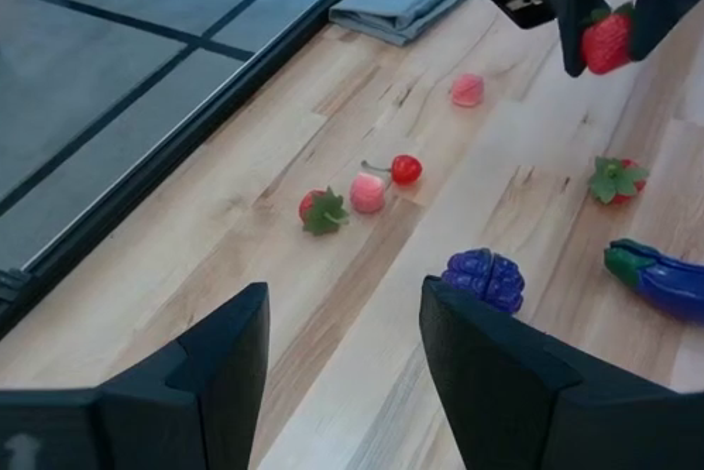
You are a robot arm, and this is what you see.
Along the camera's viewing axis, the small strawberry at pixel (620, 178) is 32 cm out.
Relative to the jaws, the side-to-side position of the eggplant at pixel (697, 292) is 22 cm to the right.
Compared with the fingertips, the roundish purple fruit sits off to the side by 10 cm to the right.
I need to move sideways to line up with the small strawberry at pixel (620, 178), and the move is 21 cm to the right.
